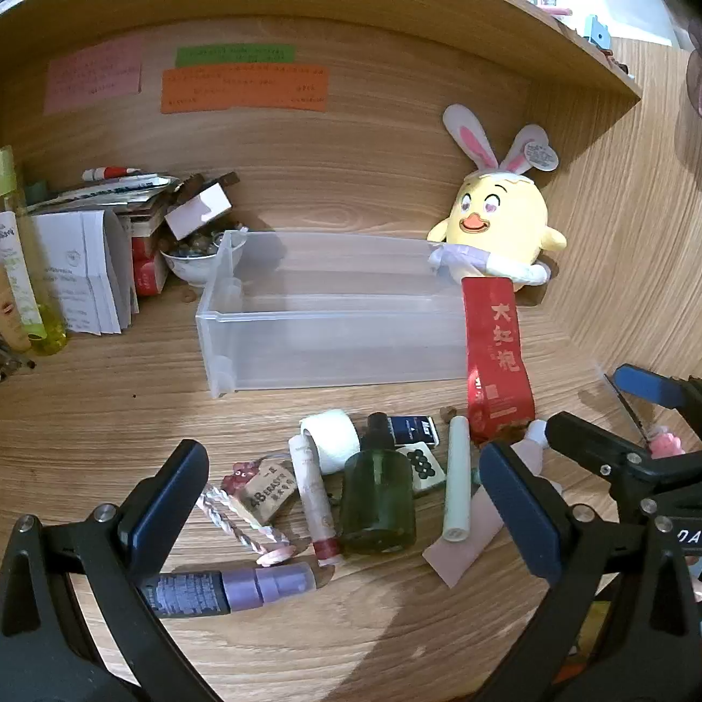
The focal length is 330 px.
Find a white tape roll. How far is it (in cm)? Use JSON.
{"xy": [333, 432], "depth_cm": 19.4}
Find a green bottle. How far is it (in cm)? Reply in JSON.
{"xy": [376, 515], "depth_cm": 14.5}
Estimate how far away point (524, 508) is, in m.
0.073
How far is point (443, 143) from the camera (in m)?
0.397
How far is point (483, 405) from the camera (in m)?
0.214
